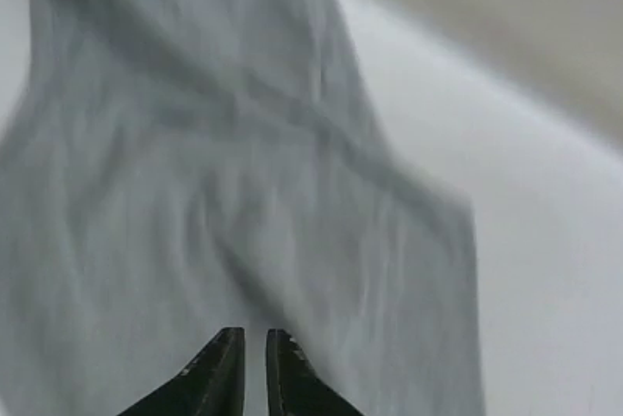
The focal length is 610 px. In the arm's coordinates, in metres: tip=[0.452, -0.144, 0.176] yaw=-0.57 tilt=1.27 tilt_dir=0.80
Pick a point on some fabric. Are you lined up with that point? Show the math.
Fabric: at (192, 179)
Spot straight below the gripper: (79, 406)
Error right in the image ≈ 0.046 m
Error up in the image ≈ 0.123 m
Image right, in the arm's axes = (cos(yaw), sin(yaw)) = (cos(-0.57), sin(-0.57)) = (0.842, -0.540)
Image up, in the arm's axes = (-sin(yaw), cos(yaw)) = (0.540, 0.842)
Move = error right × image right + error up × image up = 0.046 × (0.842, -0.540) + 0.123 × (0.540, 0.842) = (0.105, 0.079) m
New position = tip + move = (0.452, -0.144) + (0.105, 0.079) = (0.557, -0.065) m
Length of the move = √(0.105² + 0.079²) = 0.131 m
Lined up (within 0.02 m)? 0.131 ≥ 0.02, so no
